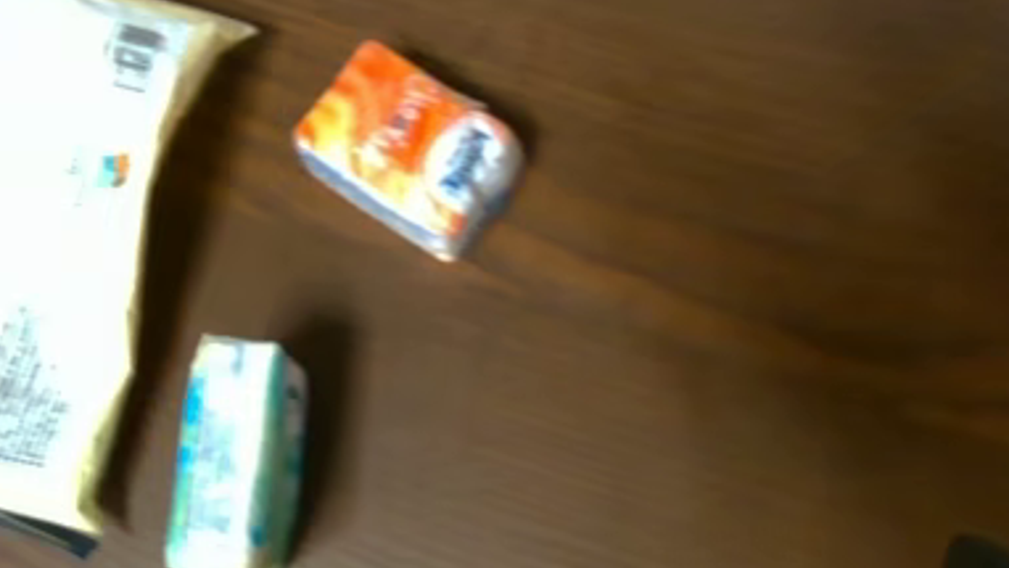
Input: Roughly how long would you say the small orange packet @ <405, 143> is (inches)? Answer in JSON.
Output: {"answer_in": 3.0}
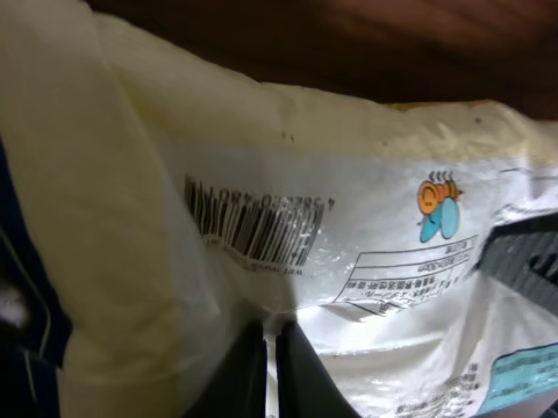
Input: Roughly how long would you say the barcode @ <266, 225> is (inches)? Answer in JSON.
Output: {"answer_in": 1.2}
